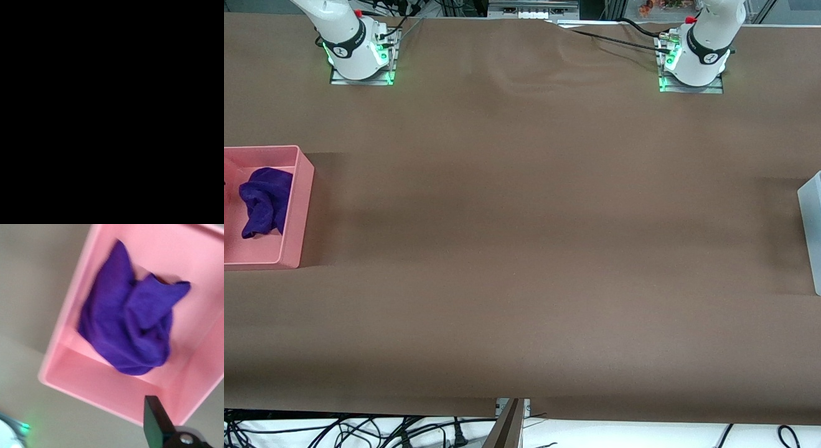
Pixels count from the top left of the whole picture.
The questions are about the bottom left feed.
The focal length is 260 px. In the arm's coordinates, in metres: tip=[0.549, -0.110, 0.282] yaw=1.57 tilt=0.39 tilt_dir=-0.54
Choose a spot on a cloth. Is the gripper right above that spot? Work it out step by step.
Cloth: pixel (130, 319)
Where the gripper would land: (115, 271)
Offset right in the image ≈ 0.029 m
Offset up in the image ≈ -0.077 m
Image right, in the arm's axes = (cos(yaw), sin(yaw)) = (cos(1.57), sin(1.57)) = (0.001, 1.000)
Image up, in the arm's axes = (-sin(yaw), cos(yaw)) = (-1.000, 0.001)
Move = offset right × image right + offset up × image up = 0.029 × (0.001, 1.000) + (-0.077) × (-1.000, 0.001) = (0.077, 0.029) m
Goal = tip + move = (0.549, -0.110) + (0.077, 0.029) = (0.626, -0.081) m
Distance to move = √(0.077² + 0.029²) = 0.082 m
Lined up (within 0.02 m)? 0.082 ≥ 0.02, so no
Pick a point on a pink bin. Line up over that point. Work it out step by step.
Pink bin: pixel (81, 279)
Where the gripper would land: (115, 271)
Offset right in the image ≈ -0.037 m
Offset up in the image ≈ 0.010 m (as if seen from straight overhead; perspective puts the point's pixel below the landing spot)
Image right, in the arm's axes = (cos(yaw), sin(yaw)) = (cos(1.57), sin(1.57)) = (0.001, 1.000)
Image up, in the arm's axes = (-sin(yaw), cos(yaw)) = (-1.000, 0.001)
Move = offset right × image right + offset up × image up = -0.037 × (0.001, 1.000) + 0.010 × (-1.000, 0.001) = (-0.010, -0.037) m
Goal = tip + move = (0.549, -0.110) + (-0.010, -0.037) = (0.539, -0.147) m
Distance to move = √((-0.010)² + (-0.037)²) = 0.038 m
Lined up before the move (within 0.02 m)? 0.038 ≥ 0.02, so no
